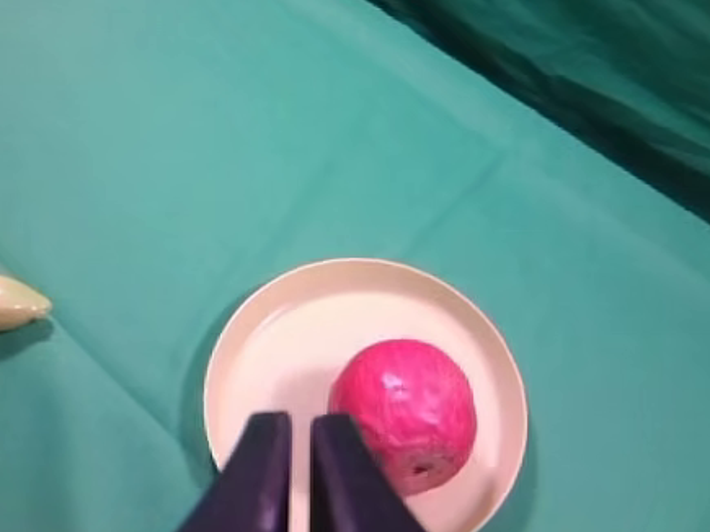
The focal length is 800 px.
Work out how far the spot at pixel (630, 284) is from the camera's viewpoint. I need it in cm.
54.4
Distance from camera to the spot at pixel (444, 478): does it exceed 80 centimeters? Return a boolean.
false
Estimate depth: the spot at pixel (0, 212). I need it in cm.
52.5
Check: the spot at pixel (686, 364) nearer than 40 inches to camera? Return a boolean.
true
